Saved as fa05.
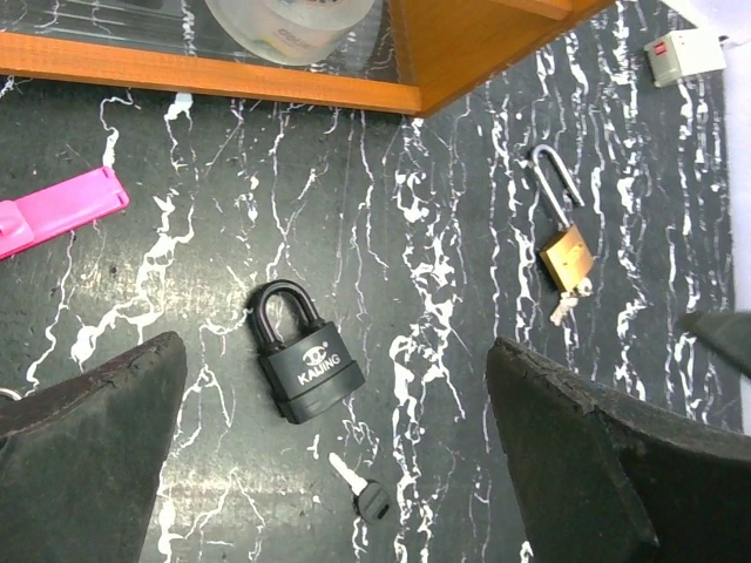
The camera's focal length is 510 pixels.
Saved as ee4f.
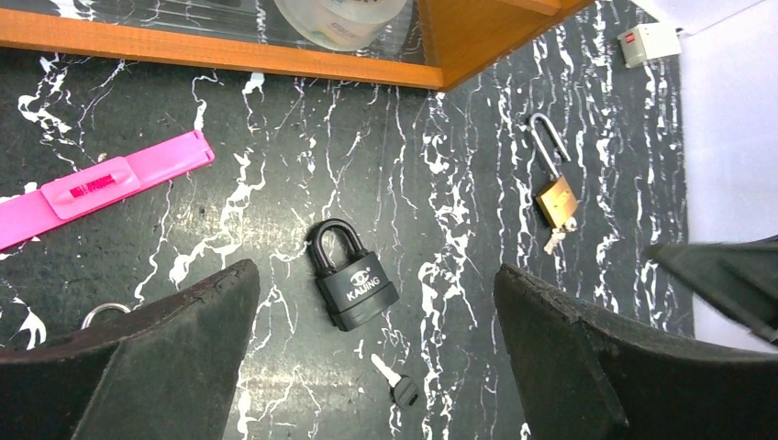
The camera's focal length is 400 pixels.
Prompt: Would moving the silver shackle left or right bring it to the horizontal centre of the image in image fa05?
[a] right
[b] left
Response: [b] left

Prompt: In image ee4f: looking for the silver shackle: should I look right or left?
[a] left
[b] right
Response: [b] right

